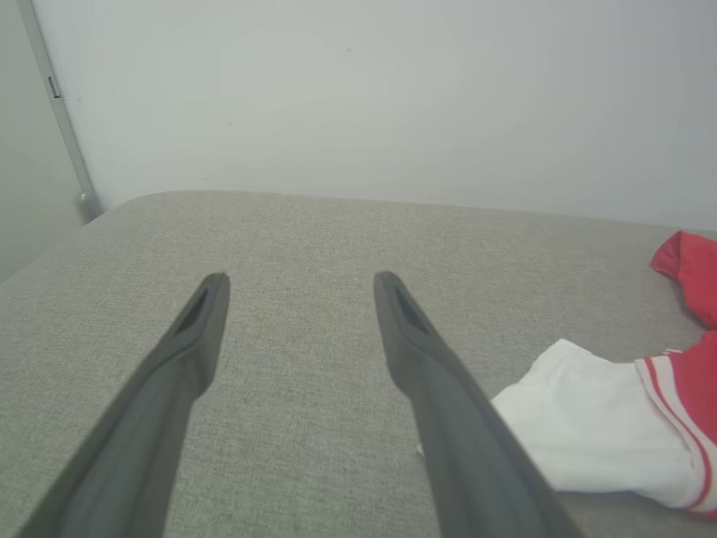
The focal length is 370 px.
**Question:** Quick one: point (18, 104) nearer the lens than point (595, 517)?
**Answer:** nope

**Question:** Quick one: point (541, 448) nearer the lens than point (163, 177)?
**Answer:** yep

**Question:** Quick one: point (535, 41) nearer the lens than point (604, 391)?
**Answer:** nope

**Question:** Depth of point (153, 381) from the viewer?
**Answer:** approx. 6.5cm

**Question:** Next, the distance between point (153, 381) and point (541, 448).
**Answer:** approx. 19.5cm

